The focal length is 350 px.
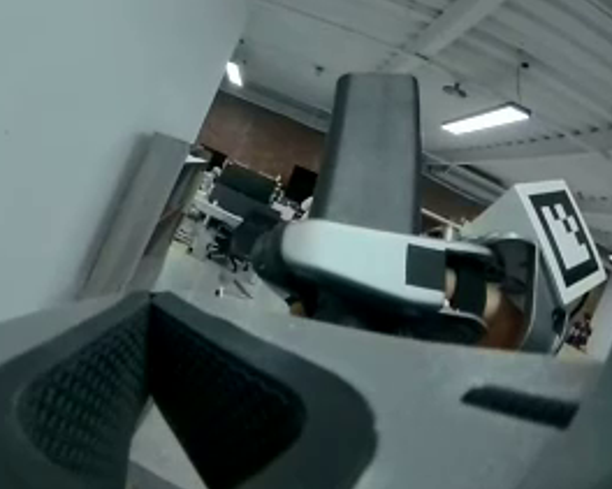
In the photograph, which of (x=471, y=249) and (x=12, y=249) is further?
(x=12, y=249)

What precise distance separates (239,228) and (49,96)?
10.587ft

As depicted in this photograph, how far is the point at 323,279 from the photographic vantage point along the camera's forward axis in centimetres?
16.5

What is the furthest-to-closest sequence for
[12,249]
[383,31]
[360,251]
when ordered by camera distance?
1. [383,31]
2. [12,249]
3. [360,251]

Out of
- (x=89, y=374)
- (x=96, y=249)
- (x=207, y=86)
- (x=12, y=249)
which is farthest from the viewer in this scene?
(x=207, y=86)

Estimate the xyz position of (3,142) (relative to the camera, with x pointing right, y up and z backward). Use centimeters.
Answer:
(-47.4, 13.9, -40.2)

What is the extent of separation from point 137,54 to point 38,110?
0.366m

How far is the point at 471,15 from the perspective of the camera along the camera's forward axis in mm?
1911

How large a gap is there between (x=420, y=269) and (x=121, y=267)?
1.111m

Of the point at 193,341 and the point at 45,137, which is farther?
the point at 45,137

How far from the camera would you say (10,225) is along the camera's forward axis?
0.539m

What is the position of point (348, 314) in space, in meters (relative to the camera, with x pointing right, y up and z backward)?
(0.020, -0.032, -0.180)

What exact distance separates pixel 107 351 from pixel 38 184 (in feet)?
2.280

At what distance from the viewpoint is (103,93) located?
2.114 ft

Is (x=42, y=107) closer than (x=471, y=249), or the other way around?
(x=471, y=249)

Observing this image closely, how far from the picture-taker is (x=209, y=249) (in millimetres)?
4107

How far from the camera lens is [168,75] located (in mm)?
988

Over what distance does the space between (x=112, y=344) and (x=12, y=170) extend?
0.605 m

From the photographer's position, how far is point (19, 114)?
406 mm

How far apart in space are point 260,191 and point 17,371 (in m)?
3.796

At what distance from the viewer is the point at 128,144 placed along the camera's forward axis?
94.2 centimetres

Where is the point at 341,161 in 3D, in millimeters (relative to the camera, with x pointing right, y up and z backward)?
(23, 49, -221)

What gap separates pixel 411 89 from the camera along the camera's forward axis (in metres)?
0.258
